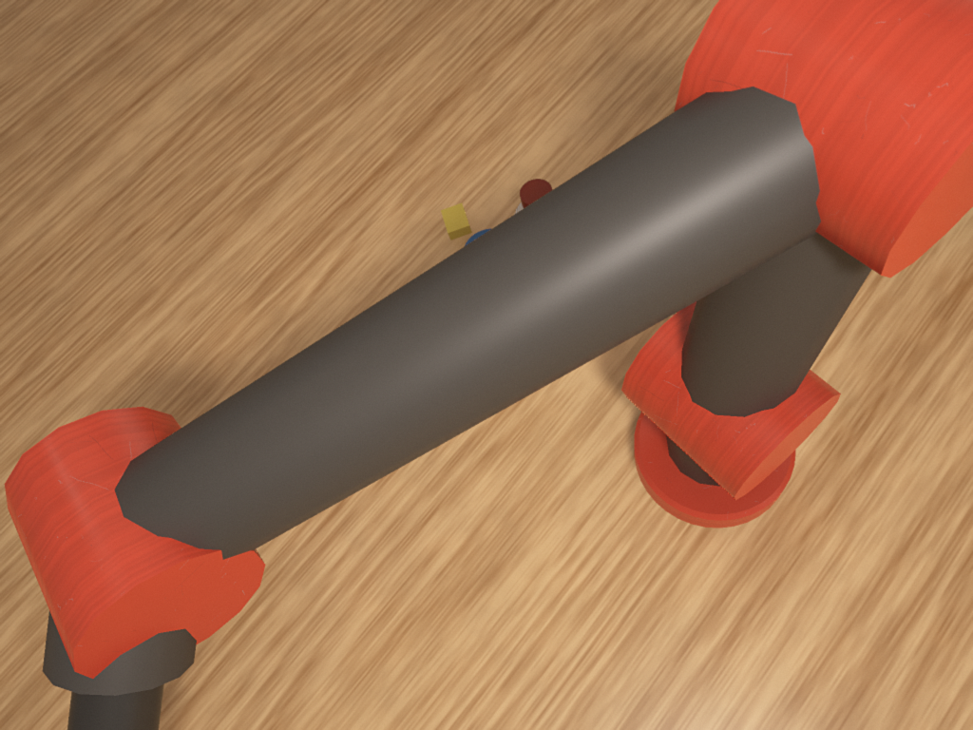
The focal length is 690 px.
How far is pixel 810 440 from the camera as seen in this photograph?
0.60 metres

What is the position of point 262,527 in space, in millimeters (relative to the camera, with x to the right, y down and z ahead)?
(-110, 79, 341)

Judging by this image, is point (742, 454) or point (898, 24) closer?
point (898, 24)

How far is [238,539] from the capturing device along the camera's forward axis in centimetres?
34.3

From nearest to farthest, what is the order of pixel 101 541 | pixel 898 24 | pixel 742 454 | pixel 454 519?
pixel 898 24
pixel 101 541
pixel 742 454
pixel 454 519

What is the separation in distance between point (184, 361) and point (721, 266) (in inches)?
25.52

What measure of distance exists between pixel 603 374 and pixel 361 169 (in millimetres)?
400

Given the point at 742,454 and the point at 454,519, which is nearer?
the point at 742,454

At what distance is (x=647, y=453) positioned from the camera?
0.58 metres

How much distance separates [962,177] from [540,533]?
17.22 inches

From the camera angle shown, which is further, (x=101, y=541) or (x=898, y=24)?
(x=101, y=541)

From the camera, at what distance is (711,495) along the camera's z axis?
0.56 meters

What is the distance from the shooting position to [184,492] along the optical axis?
0.33 meters

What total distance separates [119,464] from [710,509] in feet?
1.38

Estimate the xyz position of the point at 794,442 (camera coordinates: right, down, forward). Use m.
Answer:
(0.210, 0.053, 0.473)

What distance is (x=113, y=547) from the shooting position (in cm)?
33.1

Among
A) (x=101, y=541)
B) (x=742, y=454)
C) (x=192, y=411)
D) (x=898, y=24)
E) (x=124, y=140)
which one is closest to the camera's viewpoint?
(x=898, y=24)

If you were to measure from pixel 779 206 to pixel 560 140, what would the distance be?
1.861 ft

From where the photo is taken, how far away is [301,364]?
1.065 feet

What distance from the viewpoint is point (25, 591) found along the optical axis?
2.242 feet

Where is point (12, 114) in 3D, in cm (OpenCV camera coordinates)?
(-70.0, -37.0, 102.7)

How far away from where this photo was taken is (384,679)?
58.1cm

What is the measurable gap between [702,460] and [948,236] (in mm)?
389
